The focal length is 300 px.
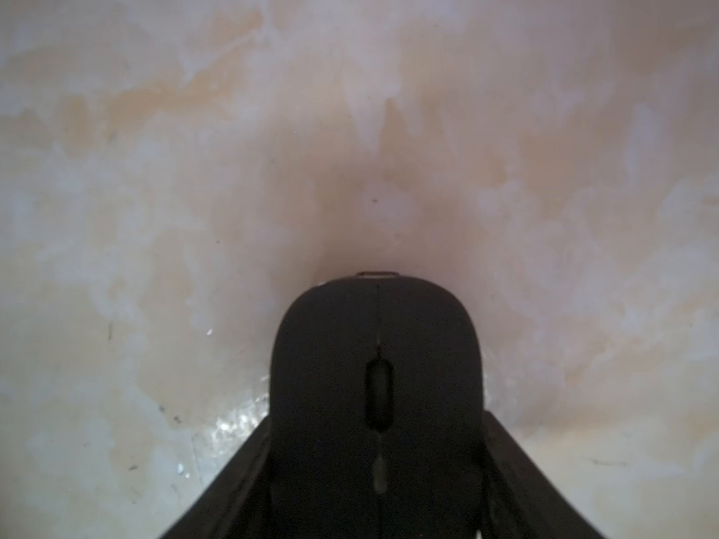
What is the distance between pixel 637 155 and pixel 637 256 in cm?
2.9

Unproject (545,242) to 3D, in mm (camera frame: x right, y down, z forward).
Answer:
(59, -8, 93)

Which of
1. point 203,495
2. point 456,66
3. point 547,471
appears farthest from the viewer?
point 547,471

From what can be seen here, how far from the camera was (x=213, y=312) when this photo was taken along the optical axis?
0.319ft

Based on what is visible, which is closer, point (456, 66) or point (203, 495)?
point (203, 495)

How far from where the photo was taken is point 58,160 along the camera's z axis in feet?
0.294

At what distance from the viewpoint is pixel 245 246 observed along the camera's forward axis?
94mm

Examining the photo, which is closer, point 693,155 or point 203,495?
point 203,495

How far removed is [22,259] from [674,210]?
200 mm

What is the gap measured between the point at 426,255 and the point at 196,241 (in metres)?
0.070

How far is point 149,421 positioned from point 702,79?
0.652 feet

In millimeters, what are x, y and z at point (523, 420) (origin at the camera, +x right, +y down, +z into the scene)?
(57, 49, 103)

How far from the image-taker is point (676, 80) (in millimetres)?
85

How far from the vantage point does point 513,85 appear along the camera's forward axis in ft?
0.280

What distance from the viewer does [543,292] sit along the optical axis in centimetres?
9.6

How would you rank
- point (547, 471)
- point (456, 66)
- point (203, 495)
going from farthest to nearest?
point (547, 471)
point (456, 66)
point (203, 495)

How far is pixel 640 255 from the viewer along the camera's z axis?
0.306 ft

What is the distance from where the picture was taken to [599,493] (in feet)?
0.355

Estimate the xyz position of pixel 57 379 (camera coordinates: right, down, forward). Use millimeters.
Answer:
(-95, 32, 101)

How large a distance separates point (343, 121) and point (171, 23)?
51 mm

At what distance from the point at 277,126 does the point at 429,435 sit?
8.5cm

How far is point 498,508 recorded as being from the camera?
6.5 cm
